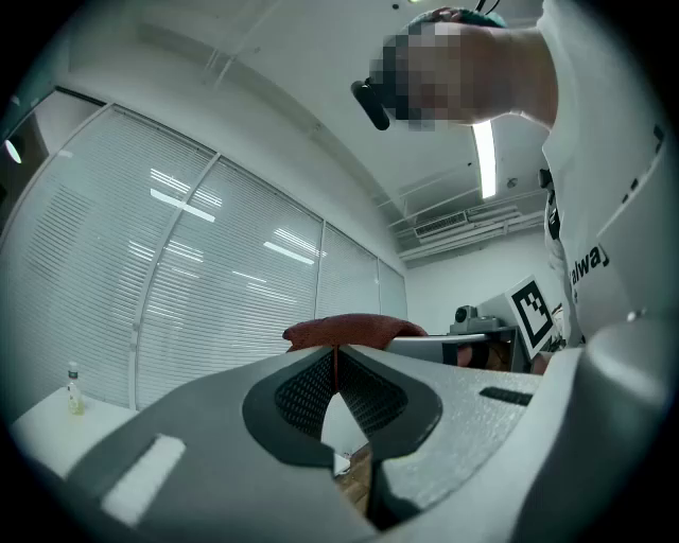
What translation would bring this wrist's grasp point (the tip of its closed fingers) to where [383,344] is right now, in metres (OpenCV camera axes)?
(0.029, 0.009, 0.013)

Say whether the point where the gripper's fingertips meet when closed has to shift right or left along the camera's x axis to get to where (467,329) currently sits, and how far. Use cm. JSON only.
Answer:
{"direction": "right", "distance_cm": 12.9}

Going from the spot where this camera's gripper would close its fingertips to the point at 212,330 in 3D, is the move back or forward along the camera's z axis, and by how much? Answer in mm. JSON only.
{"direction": "forward", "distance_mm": 517}

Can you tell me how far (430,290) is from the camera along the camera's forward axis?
2.57m

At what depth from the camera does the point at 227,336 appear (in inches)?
26.53

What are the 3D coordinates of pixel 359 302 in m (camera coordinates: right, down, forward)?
(0.197, 0.331, 1.539)

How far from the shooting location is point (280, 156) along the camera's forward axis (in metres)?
1.13

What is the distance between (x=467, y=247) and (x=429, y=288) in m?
1.10

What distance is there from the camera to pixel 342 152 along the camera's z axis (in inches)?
66.66

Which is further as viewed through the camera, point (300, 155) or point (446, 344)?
point (300, 155)

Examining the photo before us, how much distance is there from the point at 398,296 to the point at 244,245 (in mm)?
2193

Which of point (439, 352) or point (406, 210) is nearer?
point (439, 352)

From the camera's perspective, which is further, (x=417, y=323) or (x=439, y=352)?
(x=417, y=323)

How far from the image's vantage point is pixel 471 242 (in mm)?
2199

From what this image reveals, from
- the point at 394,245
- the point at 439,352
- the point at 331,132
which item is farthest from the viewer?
the point at 394,245

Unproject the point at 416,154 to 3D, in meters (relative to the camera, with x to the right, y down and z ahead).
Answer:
(0.879, -1.308, 1.484)

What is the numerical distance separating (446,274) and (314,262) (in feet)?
8.16

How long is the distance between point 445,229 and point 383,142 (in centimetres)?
164.7

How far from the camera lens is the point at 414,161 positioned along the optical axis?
5.180ft

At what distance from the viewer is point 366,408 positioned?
72 millimetres

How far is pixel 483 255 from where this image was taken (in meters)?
2.28

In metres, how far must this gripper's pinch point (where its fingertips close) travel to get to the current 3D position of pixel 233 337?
0.85

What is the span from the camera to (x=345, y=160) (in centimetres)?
180.1

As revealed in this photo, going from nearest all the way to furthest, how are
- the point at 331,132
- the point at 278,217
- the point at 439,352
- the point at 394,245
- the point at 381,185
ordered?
1. the point at 439,352
2. the point at 278,217
3. the point at 331,132
4. the point at 381,185
5. the point at 394,245

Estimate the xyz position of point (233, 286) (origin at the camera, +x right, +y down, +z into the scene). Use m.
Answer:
(-0.555, 0.094, 0.756)

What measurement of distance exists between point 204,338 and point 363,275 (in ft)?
4.77

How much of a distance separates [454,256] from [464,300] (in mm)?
864
